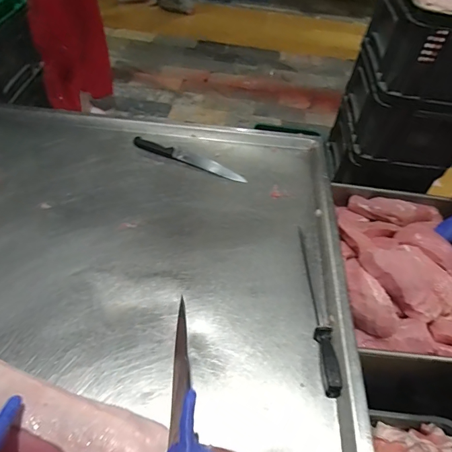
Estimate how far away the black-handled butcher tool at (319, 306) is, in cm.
81.2
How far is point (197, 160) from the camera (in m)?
1.133
